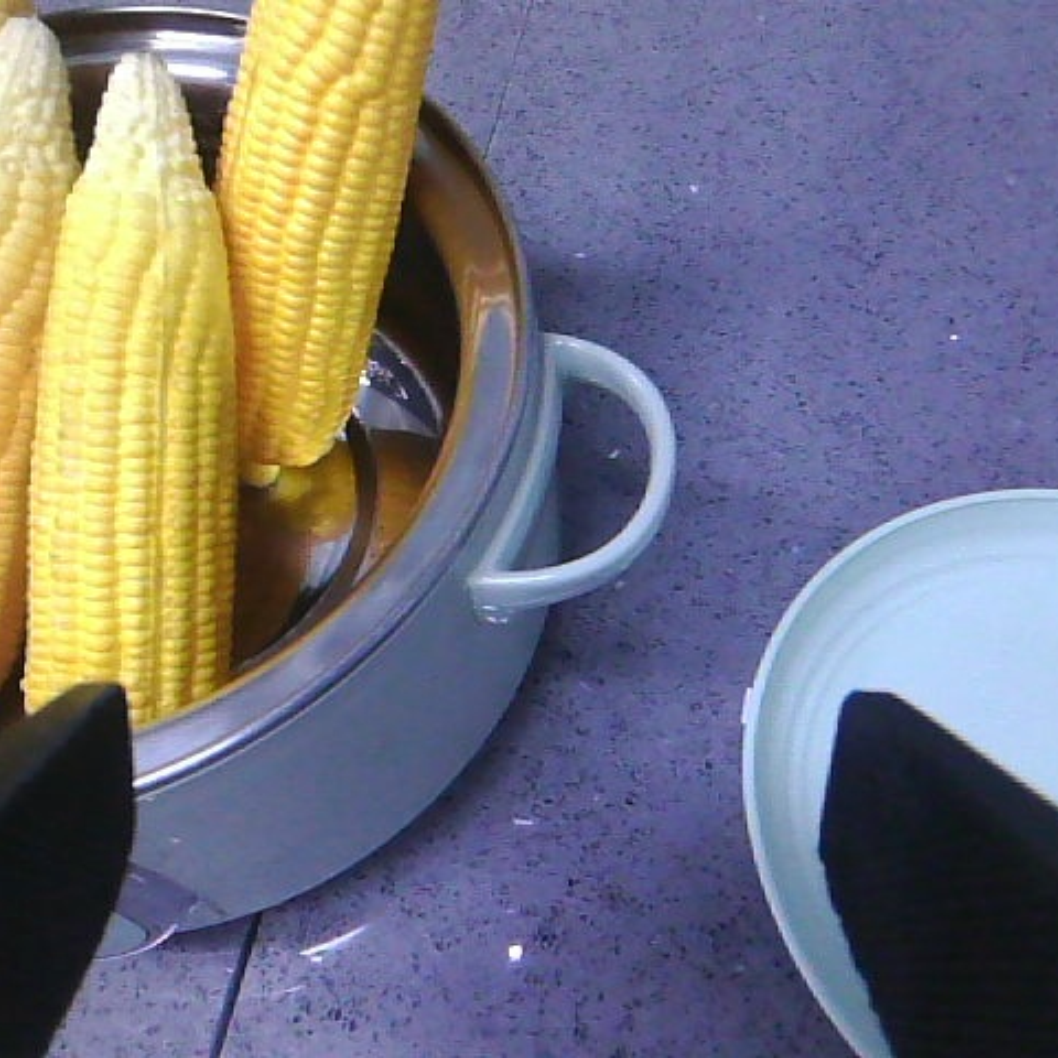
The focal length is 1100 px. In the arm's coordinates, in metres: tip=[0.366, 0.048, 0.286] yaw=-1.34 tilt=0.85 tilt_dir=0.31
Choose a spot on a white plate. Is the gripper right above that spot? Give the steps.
White plate: pixel (1028, 616)
Spot straight below the gripper: (539, 955)
Error right in the image ≈ 0.156 m
Error up in the image ≈ 0.101 m
Image right, in the arm's axes = (cos(yaw), sin(yaw)) = (cos(-1.34), sin(-1.34)) = (0.229, -0.973)
Image up, in the arm's axes = (-sin(yaw), cos(yaw)) = (0.973, 0.229)
Move = error right × image right + error up × image up = 0.156 × (0.229, -0.973) + 0.101 × (0.973, 0.229) = (0.134, -0.129) m
New position = tip + move = (0.366, 0.048) + (0.134, -0.129) = (0.500, -0.081) m
Length of the move = √(0.134² + (-0.129)²) = 0.186 m
Lined up (within 0.02 m)? 0.186 ≥ 0.02, so no
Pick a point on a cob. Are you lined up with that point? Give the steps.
Cob: pixel (135, 419)
Spot straight below the gripper: (539, 955)
Error right in the image ≈ -0.092 m
Error up in the image ≈ 0.107 m
Image right, in the arm's axes = (cos(yaw), sin(yaw)) = (cos(-1.34), sin(-1.34)) = (0.229, -0.973)
Image up, in the arm's axes = (-sin(yaw), cos(yaw)) = (0.973, 0.229)
Move = error right × image right + error up × image up = -0.092 × (0.229, -0.973) + 0.107 × (0.973, 0.229) = (0.083, 0.114) m
New position = tip + move = (0.366, 0.048) + (0.083, 0.114) = (0.449, 0.162) m
Length of the move = √(0.083² + 0.114²) = 0.141 m
Lined up (within 0.02 m)? 0.141 ≥ 0.02, so no
